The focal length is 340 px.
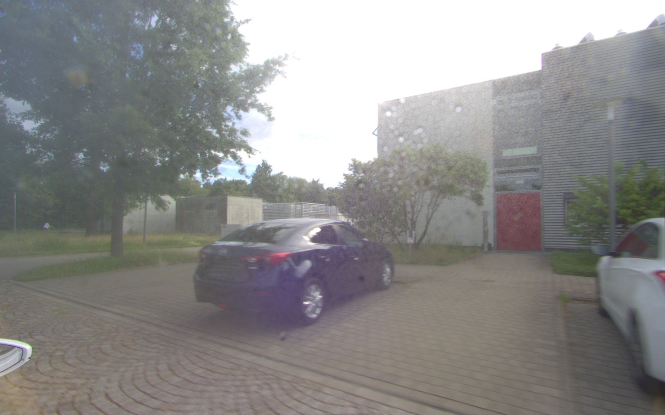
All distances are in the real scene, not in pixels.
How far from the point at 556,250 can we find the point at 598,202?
6.05 metres

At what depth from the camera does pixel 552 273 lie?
28.8 ft

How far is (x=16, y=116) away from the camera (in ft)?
32.9

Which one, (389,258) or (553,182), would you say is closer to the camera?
(389,258)

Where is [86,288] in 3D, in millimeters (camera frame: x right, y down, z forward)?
(-5259, 1536, 7245)

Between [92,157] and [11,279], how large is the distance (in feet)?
15.1

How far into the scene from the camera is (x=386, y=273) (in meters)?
7.00

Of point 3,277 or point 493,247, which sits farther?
point 493,247

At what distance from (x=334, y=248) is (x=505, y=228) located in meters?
13.1

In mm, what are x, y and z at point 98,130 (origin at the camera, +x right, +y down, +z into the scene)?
(-5380, -1838, 7814)

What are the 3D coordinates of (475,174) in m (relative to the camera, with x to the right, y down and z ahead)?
(4.51, -1.20, 10.78)

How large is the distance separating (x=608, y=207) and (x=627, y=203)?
0.97 meters

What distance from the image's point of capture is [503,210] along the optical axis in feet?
52.0

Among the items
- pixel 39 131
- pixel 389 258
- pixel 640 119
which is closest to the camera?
pixel 389 258

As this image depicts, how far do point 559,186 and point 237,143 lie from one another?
44.1 ft

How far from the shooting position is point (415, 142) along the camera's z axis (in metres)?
18.3

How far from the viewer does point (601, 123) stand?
1399cm

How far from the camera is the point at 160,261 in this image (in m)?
10.9

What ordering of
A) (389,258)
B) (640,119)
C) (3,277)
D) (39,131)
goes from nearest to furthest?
(389,258) → (3,277) → (39,131) → (640,119)

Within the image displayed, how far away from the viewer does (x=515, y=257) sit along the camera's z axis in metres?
12.8

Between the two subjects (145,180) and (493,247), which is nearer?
(145,180)

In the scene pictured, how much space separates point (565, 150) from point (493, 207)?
3.68 metres

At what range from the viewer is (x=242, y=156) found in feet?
42.3
